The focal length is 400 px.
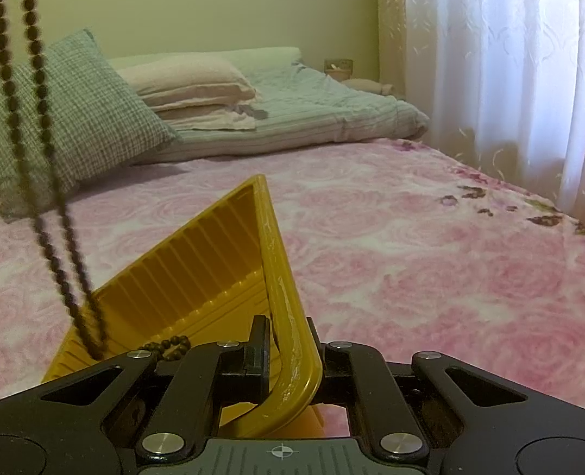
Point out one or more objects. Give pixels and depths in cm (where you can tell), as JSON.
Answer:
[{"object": "necklace", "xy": [35, 157]}, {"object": "yellow ribbed tray", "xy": [201, 282], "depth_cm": 33.0}, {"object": "pink rose-patterned bedspread", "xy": [472, 277], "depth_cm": 43.0}, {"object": "checked green cushion", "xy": [64, 124], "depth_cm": 68.6}]

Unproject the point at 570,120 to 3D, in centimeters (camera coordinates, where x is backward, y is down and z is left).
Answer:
(-105.7, -37.5, -90.8)

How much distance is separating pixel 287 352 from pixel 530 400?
2.35 inches

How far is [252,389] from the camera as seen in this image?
0.088 meters

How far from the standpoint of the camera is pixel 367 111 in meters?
1.045

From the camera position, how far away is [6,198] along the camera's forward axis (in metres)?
0.631

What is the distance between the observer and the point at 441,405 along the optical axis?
0.232 ft

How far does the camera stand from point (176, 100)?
924 millimetres

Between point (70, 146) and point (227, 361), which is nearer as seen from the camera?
point (227, 361)

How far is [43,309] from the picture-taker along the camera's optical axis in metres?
0.398

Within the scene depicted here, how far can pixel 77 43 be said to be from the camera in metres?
0.789

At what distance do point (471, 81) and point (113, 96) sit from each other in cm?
139.1

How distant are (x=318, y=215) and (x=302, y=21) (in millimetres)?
1833

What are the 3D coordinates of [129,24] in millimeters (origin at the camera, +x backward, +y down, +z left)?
(-1785, -1112, 847)

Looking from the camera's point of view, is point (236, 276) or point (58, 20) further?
point (58, 20)

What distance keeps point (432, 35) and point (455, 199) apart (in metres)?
1.347

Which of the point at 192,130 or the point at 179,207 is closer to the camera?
the point at 179,207

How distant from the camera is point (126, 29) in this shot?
1791 mm
